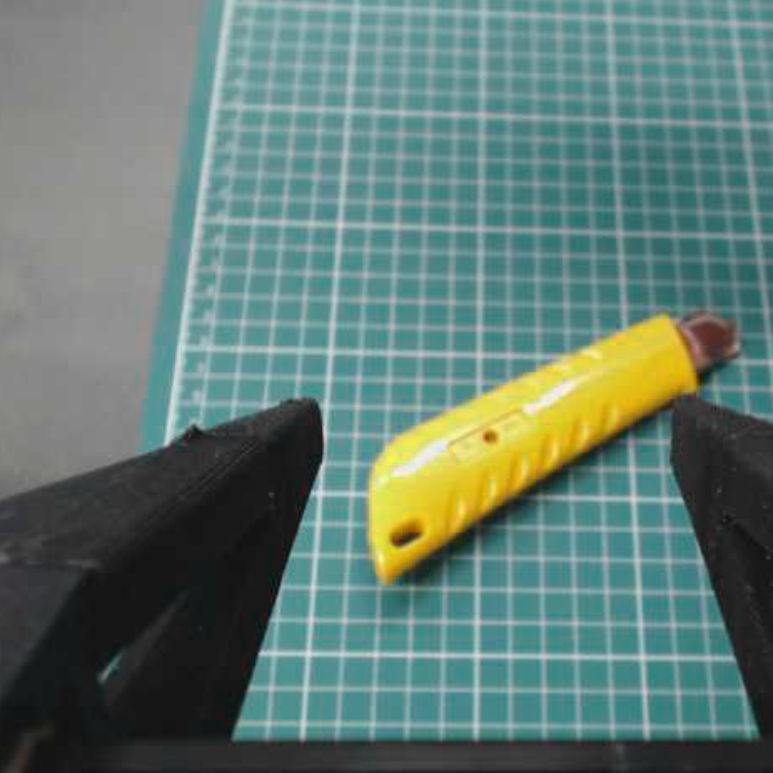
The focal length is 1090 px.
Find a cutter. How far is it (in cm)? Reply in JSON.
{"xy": [535, 438], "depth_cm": 32.3}
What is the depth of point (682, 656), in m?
0.318
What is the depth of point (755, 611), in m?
0.126
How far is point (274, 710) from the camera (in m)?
0.307
